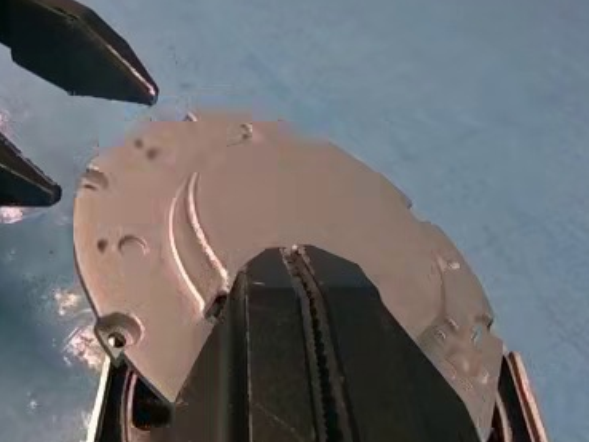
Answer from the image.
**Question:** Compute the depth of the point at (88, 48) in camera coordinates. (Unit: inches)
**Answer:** 6.8 in

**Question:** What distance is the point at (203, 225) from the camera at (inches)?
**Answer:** 4.4 in

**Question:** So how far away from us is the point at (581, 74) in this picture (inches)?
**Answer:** 11.4 in

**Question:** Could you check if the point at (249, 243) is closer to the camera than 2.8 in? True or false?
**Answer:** false

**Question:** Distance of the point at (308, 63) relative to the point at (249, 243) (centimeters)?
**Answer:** 18.6 cm

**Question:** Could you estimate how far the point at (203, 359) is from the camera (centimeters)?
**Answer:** 7.6 cm

